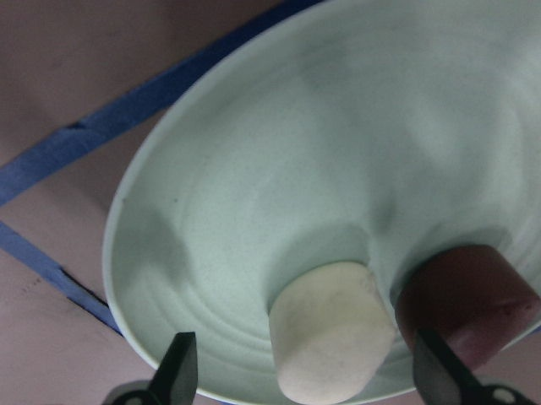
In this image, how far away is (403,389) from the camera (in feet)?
0.672

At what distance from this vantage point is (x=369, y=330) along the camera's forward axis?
14.3 centimetres

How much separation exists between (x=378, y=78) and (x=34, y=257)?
0.136 metres

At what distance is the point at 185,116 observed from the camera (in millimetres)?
95

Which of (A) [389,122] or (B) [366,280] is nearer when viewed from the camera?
(A) [389,122]

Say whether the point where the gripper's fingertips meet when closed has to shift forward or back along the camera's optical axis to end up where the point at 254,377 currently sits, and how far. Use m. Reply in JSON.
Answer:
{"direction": "forward", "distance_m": 0.030}

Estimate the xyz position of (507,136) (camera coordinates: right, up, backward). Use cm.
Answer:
(8.5, 2.4, -14.3)

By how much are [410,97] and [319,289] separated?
0.078 m

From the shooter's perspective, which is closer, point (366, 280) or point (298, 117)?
point (298, 117)

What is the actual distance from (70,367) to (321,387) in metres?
0.121

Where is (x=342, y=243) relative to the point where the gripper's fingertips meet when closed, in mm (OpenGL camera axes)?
(17, 41, -3)

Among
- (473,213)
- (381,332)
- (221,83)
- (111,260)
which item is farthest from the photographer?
(473,213)

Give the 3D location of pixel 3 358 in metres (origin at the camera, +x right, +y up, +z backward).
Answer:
(-0.122, -0.071, -0.176)

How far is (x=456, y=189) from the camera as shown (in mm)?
155

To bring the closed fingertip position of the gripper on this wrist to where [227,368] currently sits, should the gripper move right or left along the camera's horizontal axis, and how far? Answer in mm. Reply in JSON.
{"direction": "left", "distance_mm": 34}

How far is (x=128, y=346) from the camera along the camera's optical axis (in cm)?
18.5

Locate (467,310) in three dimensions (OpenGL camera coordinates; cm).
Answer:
(7.6, -4.3, -15.3)

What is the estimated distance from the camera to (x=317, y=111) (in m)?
0.124

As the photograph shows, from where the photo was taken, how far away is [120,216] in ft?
0.354

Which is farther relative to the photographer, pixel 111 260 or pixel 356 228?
pixel 356 228

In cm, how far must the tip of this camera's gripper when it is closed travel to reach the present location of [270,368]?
4.6

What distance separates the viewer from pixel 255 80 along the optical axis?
10.4 centimetres

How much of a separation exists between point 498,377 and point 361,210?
0.215 m

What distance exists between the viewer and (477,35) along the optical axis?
4.37 inches

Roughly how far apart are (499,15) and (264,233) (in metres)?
0.101

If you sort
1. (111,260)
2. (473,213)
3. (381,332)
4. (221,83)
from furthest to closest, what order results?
(473,213)
(381,332)
(111,260)
(221,83)

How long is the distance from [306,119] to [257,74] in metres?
0.029
